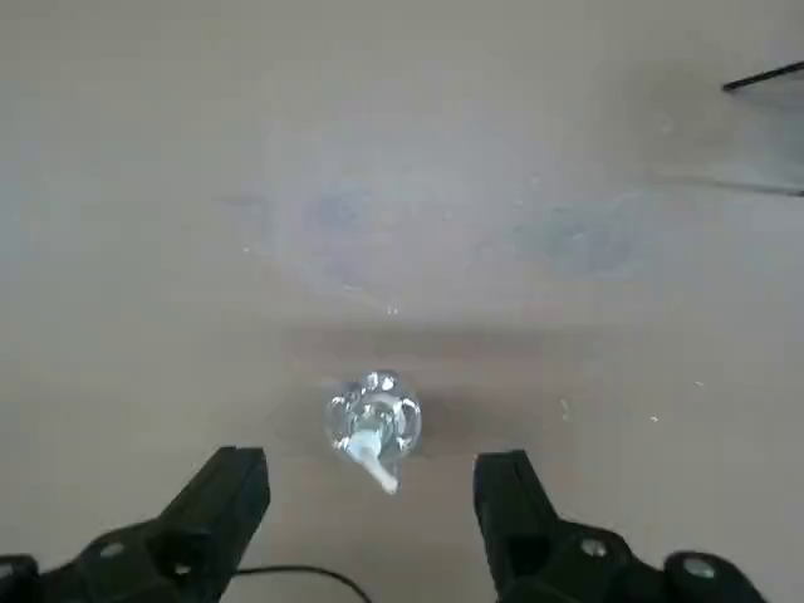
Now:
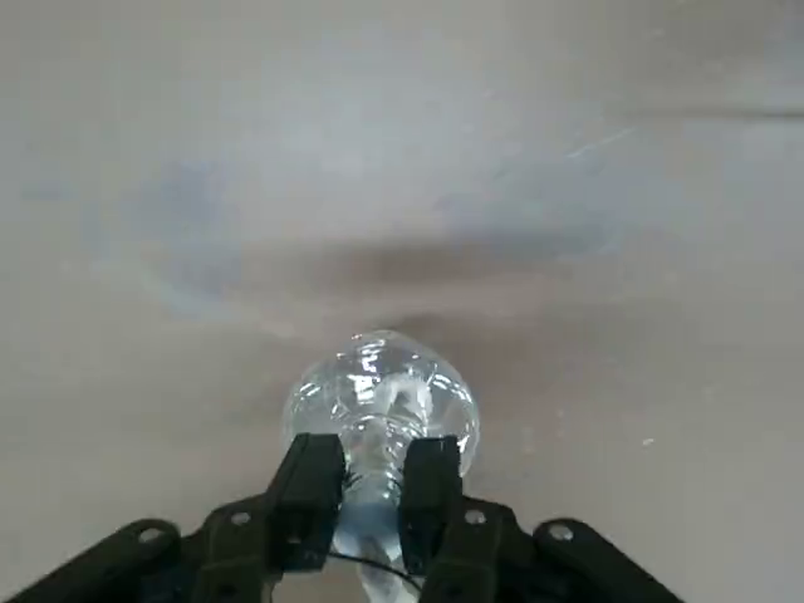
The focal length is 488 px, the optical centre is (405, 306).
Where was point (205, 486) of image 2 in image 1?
[320, 425]
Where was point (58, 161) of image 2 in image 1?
[257, 178]
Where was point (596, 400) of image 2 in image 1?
[619, 382]
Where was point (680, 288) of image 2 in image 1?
[683, 303]
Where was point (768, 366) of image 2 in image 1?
[748, 367]
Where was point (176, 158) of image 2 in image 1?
[337, 183]
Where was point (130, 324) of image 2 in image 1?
[286, 296]
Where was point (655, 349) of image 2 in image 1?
[664, 347]
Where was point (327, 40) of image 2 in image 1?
[450, 115]
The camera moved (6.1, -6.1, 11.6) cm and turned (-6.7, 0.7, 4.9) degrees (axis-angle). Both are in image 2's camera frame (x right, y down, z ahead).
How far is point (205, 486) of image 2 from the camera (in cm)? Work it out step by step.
Match in image 1: (320, 425)
Lens distortion: small
Without the rotation = (320, 425) rotated by (6.7, -0.7, -4.9) degrees = (324, 373)
Parallax in x = 324 − 205 = 119 px
Pixels from centre = 324 − 405 = -81 px
Depth = (focal length × move right − pixels from centre × move ahead) ÷ parallax = (488 × 6.1 − (-81) × 11.6) ÷ 119 = (2976.8 − (-939.6)) ÷ 119 = 3916.4 ÷ 119 = 32.9 cm
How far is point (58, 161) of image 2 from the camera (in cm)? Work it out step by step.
Match in image 1: (257, 178)
Lens distortion: small
Without the rotation = (257, 178) rotated by (6.7, -0.7, -4.9) degrees = (231, 128)
Parallax in x = 231 − 58 = 173 px
Pixels from centre = 231 − 405 = -174 px
Depth = (focal length × move right − pixels from centre × move ahead) ÷ parallax = (488 × 6.1 − (-174) × 11.6) ÷ 173 = (2976.8 − (-2018.4)) ÷ 173 = 4995.2 ÷ 173 = 28.9 cm
